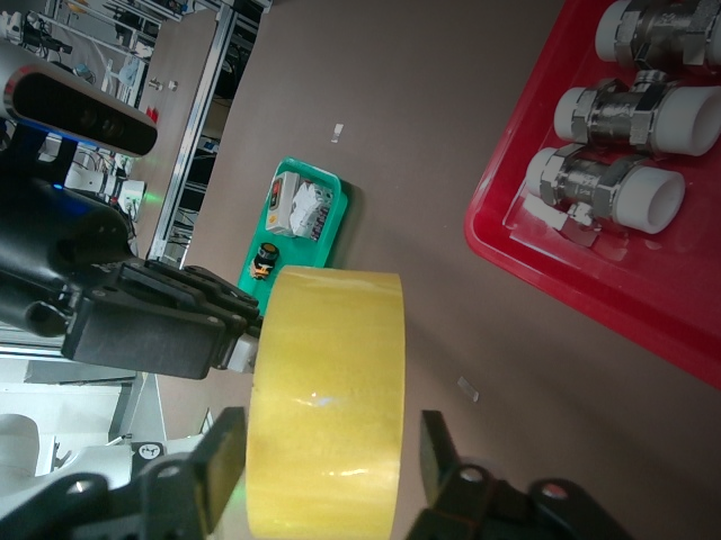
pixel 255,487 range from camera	5.6 inches
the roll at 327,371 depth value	5.7 inches
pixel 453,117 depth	19.8 inches
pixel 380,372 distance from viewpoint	5.7 inches
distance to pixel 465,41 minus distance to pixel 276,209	-8.6 inches
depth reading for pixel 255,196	38.5 inches
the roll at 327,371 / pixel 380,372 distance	0.7 inches
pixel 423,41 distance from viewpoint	22.9 inches
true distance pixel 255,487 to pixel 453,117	18.1 inches
